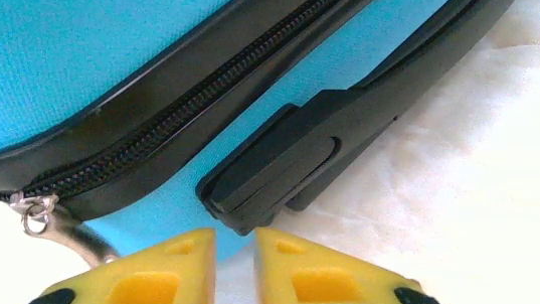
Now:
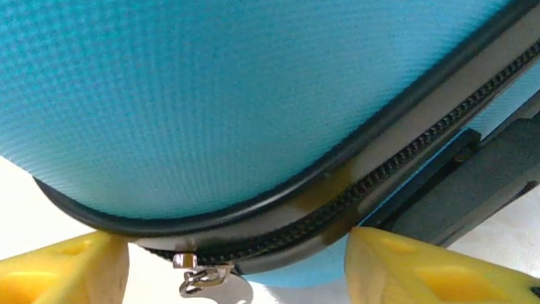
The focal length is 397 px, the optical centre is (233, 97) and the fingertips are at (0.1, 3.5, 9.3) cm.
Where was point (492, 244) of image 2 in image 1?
[355, 236]
